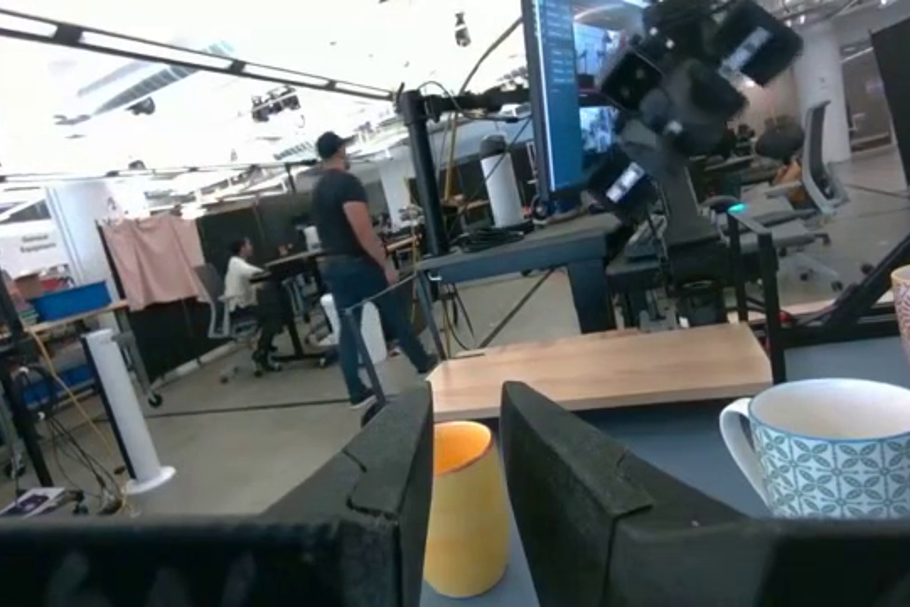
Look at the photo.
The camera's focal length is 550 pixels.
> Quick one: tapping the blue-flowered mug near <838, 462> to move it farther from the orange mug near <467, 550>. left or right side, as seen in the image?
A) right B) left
B
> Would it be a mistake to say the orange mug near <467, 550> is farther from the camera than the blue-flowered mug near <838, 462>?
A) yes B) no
B
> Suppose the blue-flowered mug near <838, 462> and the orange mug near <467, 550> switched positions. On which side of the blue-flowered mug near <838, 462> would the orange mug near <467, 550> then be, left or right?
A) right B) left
A
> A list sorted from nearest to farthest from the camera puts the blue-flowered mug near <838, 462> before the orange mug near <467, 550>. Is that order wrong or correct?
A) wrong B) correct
B
